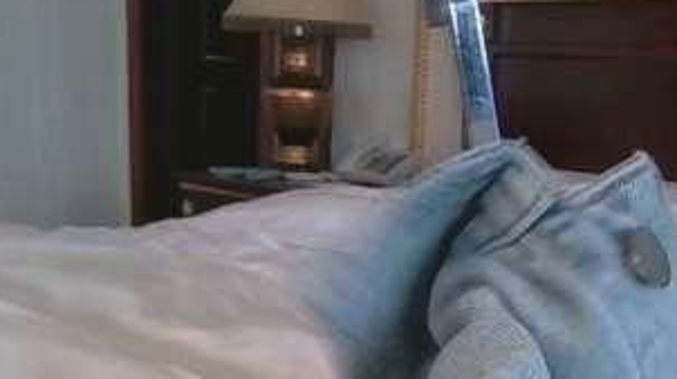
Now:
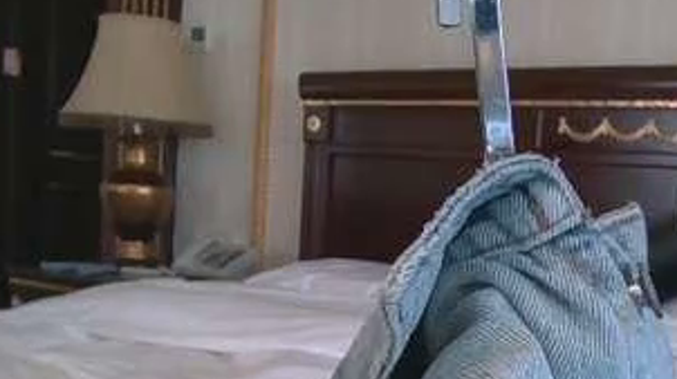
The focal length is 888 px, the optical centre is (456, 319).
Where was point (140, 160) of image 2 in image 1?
[300, 63]
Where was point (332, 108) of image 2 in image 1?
[498, 6]
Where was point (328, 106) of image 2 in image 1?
[494, 3]
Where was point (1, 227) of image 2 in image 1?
[161, 132]
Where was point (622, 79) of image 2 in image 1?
out of view
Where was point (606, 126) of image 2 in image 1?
out of view
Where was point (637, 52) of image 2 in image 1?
out of view
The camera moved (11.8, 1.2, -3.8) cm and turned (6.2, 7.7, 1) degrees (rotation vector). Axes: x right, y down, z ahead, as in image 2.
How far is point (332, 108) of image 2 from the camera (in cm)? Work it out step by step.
Same point in image 1: (498, 6)
Lens distortion: small
Without the rotation = (498, 6) rotated by (-6.2, -7.7, -1) degrees = (374, 110)
Shift in x = 374 − 332 = 42 px
Pixels from centre = 374 − 456 = -82 px
Depth = (focal length × move right − pixels from centre × move ahead) ÷ shift = (888 × 11.8 − (-82) × (-3.8)) ÷ 42 = (10478.4 − 311.6) ÷ 42 = 10166.8 ÷ 42 = 242.1 cm
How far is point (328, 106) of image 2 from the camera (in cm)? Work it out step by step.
Same point in image 1: (494, 3)
Lens distortion: small
Without the rotation = (494, 3) rotated by (-6.2, -7.7, -1) degrees = (370, 107)
Shift in x = 370 − 328 = 42 px
Pixels from centre = 370 − 456 = -86 px
Depth = (focal length × move right − pixels from centre × move ahead) ÷ shift = (888 × 11.8 − (-86) × (-3.8)) ÷ 42 = (10478.4 − 326.8) ÷ 42 = 10151.6 ÷ 42 = 241.7 cm
